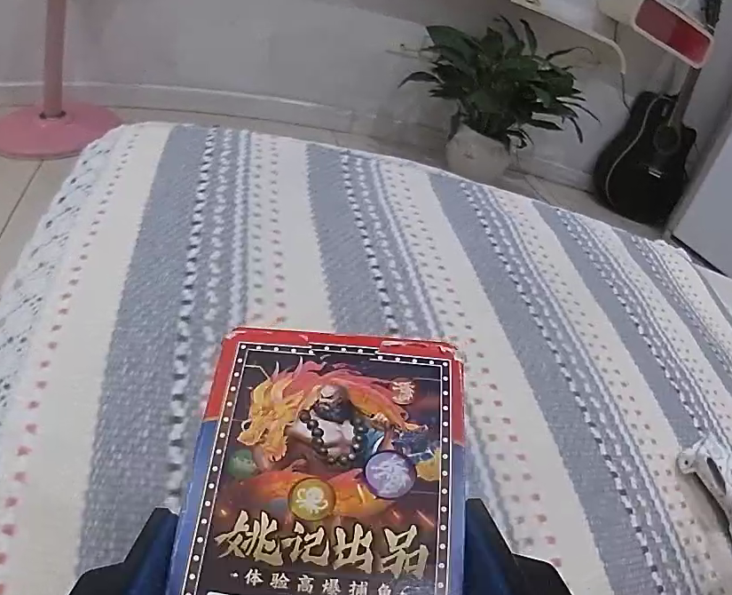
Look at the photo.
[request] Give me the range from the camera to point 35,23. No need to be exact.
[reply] 122 cm.
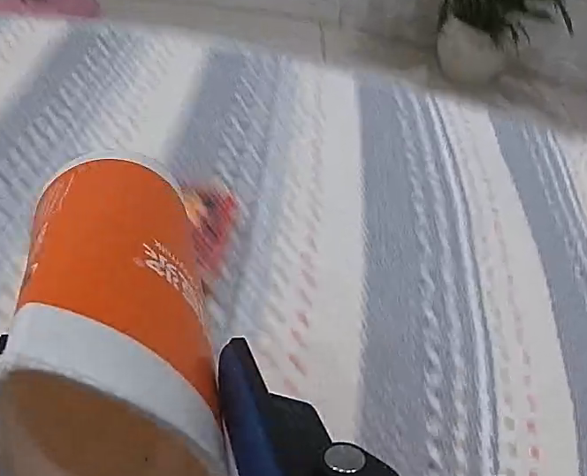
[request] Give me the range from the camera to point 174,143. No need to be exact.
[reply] 33 cm.
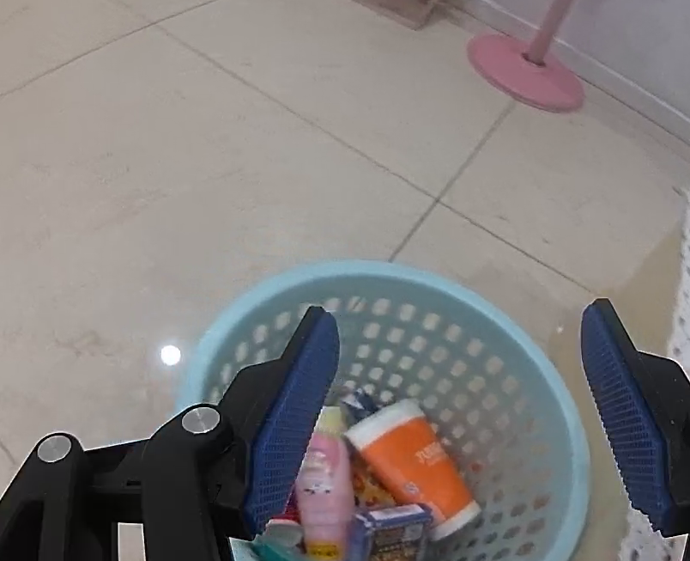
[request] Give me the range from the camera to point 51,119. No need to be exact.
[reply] 86 cm.
